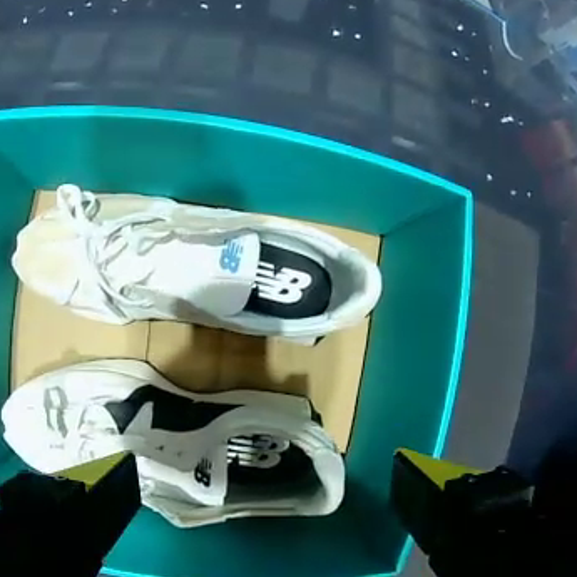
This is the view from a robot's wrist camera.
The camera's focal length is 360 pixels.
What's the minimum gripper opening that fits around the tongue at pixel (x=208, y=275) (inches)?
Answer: roughly 1.9 in
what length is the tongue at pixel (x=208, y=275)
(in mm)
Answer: roughly 75 mm
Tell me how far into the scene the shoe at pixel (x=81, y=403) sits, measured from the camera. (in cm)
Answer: roughly 24.6 cm
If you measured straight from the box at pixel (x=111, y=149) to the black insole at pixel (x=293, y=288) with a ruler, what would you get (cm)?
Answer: roughly 17.0 cm
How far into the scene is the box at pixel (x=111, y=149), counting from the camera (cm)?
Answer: roughly 21.2 cm
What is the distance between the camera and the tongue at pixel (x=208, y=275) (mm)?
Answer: roughly 245 mm
